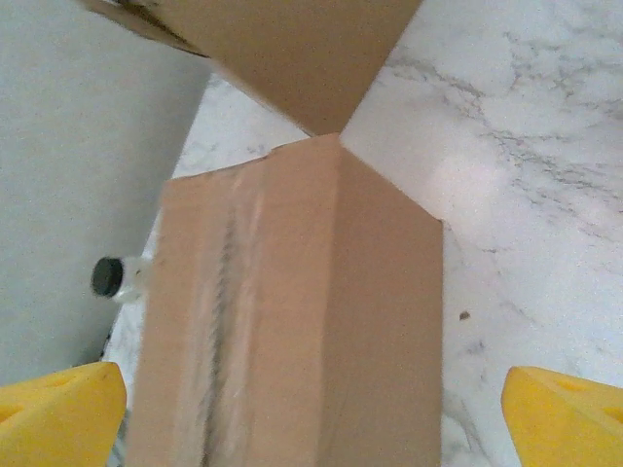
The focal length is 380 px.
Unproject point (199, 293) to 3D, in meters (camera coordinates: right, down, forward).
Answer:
(-0.062, 0.031, 0.210)

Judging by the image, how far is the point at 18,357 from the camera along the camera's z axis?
0.543m

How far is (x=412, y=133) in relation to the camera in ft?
1.118

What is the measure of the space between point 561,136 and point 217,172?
0.239 metres

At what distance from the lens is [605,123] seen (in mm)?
256

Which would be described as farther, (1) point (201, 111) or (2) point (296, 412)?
(1) point (201, 111)

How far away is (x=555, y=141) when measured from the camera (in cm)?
27.1

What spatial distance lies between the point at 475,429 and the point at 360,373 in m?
0.136

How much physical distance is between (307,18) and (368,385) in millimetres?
266

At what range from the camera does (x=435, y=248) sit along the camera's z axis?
286mm

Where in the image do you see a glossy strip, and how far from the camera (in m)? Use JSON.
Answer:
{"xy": [229, 322], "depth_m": 0.192}

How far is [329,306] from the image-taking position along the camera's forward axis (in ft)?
0.544

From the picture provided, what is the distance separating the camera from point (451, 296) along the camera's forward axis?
0.291m

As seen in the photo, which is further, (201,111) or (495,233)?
(201,111)

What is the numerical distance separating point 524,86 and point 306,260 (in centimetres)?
24.1

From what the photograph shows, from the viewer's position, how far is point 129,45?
0.528 m

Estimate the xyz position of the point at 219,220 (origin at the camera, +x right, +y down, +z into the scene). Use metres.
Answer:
(-0.051, -0.009, 0.212)

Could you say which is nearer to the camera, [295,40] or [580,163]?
[580,163]
